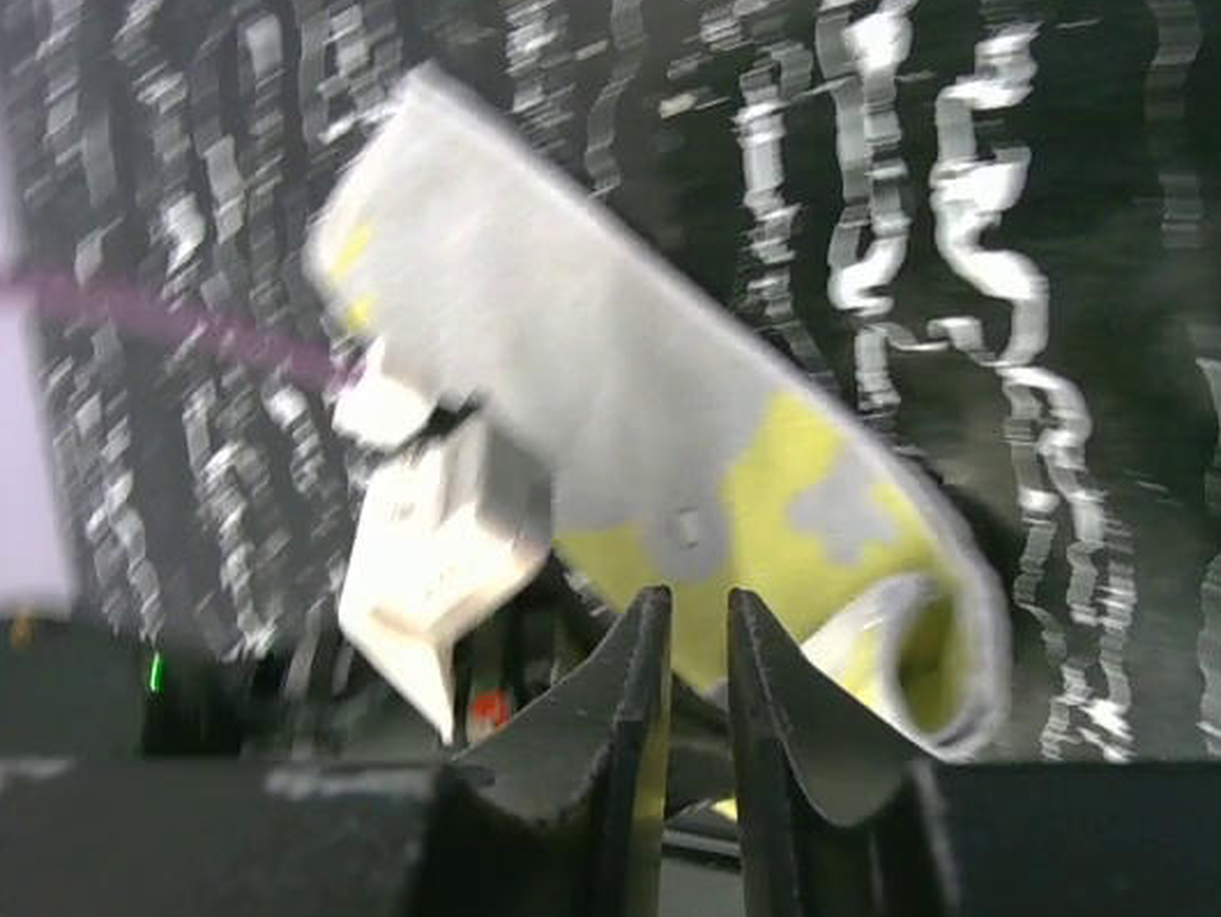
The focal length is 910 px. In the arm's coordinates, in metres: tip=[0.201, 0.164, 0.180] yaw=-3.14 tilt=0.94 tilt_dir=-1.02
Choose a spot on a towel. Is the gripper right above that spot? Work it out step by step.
Towel: at (630, 392)
Spot straight below the gripper: (1007, 505)
Error right in the image ≈ -0.149 m
Error up in the image ≈ 0.036 m
Image right, in the arm's axes = (cos(yaw), sin(yaw)) = (cos(-3.14), sin(-3.14)) = (-1.000, -0.002)
Image up, in the arm's axes = (-sin(yaw), cos(yaw)) = (0.002, -1.000)
Move = error right × image right + error up × image up = -0.149 × (-1.000, -0.002) + 0.036 × (0.002, -1.000) = (0.149, -0.036) m
Target = tip + move = (0.201, 0.164) + (0.149, -0.036) = (0.350, 0.128) m
Length of the move = √(0.149² + (-0.036)²) = 0.153 m
Lined up (within 0.02 m)? 0.153 ≥ 0.02, so no
